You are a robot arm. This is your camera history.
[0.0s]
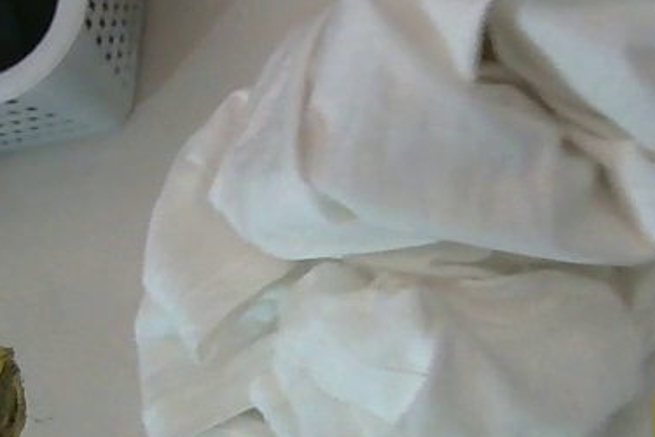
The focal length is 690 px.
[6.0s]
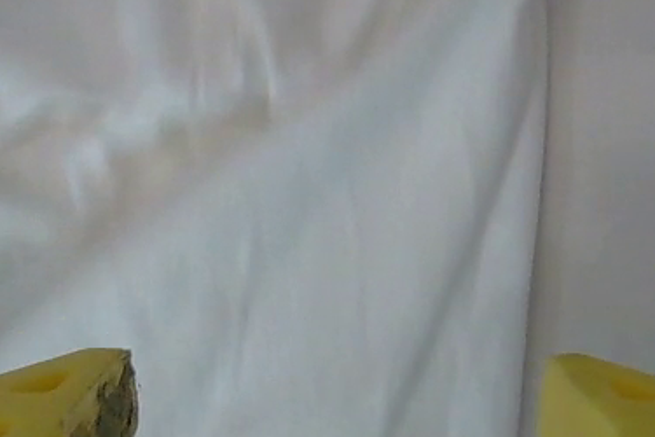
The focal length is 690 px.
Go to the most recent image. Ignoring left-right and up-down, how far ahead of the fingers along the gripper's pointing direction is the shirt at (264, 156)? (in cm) Looks like 14.8 centimeters.
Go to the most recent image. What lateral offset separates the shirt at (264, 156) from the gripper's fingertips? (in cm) Probably 2.6 centimeters left.
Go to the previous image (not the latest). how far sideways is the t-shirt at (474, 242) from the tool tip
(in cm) That's 4.3 centimeters right.
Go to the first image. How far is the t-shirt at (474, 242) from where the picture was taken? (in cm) It's about 21.2 centimeters away.
